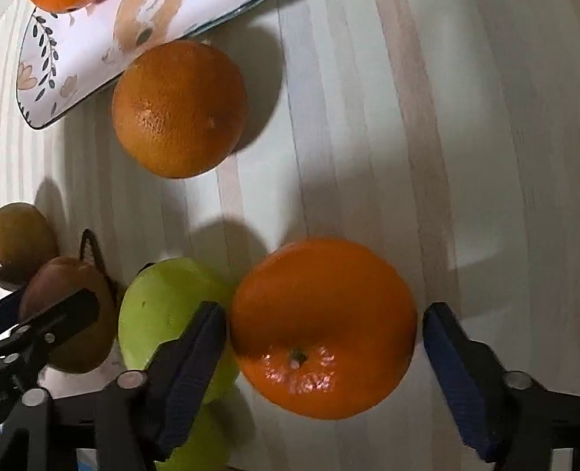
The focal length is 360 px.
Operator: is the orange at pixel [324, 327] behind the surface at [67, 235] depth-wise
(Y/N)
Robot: N
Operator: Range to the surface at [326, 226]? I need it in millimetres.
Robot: I'd say 143 millimetres.
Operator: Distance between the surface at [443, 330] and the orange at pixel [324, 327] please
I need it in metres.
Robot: The distance is about 0.034 metres.
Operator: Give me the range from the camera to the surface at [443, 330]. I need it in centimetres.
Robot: 9.4 centimetres, roughly.
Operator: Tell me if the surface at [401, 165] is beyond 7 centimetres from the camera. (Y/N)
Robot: Y
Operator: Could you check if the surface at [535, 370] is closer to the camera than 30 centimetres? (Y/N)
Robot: Y
